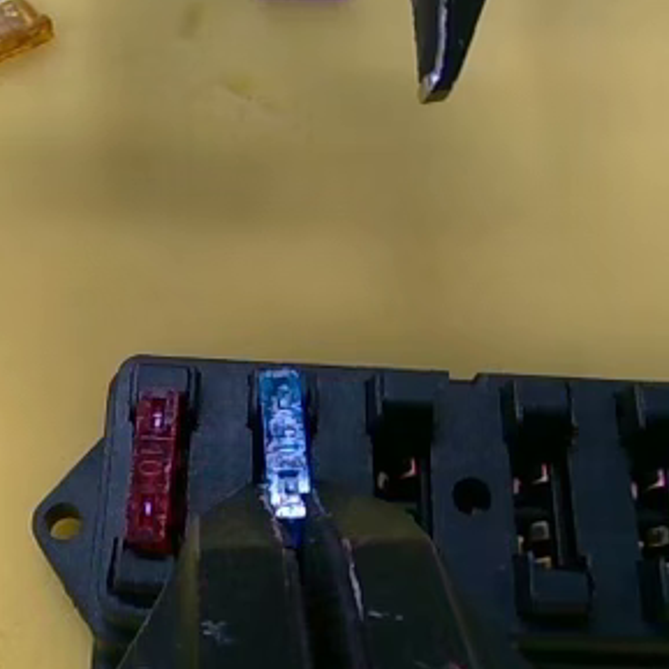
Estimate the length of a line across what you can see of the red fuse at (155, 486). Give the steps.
True size ~ 2.0 cm
Opposite edges: (150, 557), (164, 393)
Apparent size = sqrt((164 - 150)**2 + (557 - 393)**2) = 165 px
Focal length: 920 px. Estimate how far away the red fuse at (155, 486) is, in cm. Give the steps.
Depth = focal length * true size / apparent size = 920 * 2.0 / 165 = 11.2 cm
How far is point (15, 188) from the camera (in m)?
0.154
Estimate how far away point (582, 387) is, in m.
0.122
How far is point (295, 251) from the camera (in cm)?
15.1
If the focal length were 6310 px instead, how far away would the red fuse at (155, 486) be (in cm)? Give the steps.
Depth = focal length * true size / apparent size = 6310 * 2.0 / 165 = 76.5 cm
